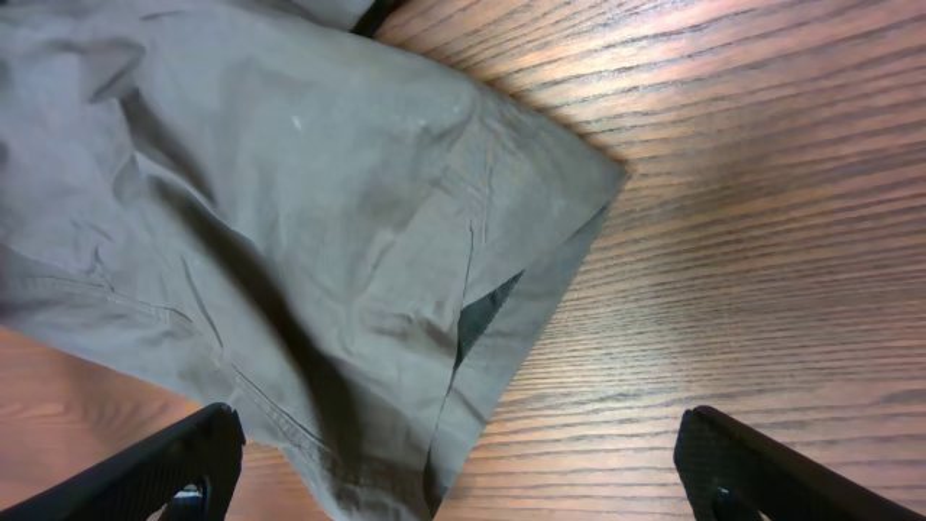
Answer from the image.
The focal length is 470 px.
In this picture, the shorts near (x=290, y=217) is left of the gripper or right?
left
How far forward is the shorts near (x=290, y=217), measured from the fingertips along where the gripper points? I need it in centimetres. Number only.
16.7
